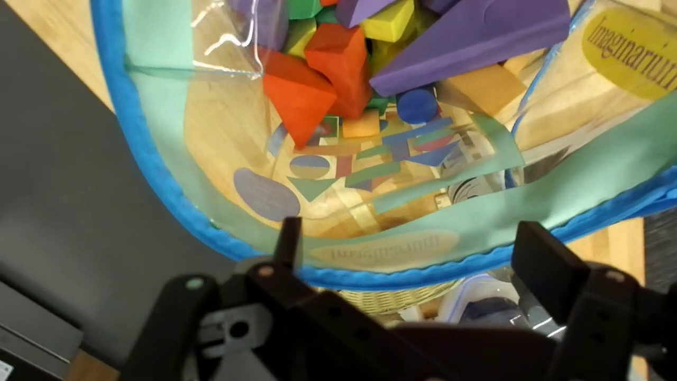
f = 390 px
The distance from the camera to the orange block seen at (486,89) is 0.32 m.
Of the two, the small orange cube seen at (360,125) and point (140,311), the one nearest the camera is the small orange cube seen at (360,125).
Point (76,346) is at a depth of 2.23 m.
As far as I can tell, point (110,129) is 1.58 m from the camera.
The distance from point (76,346) to point (140,311) is 0.40 m.
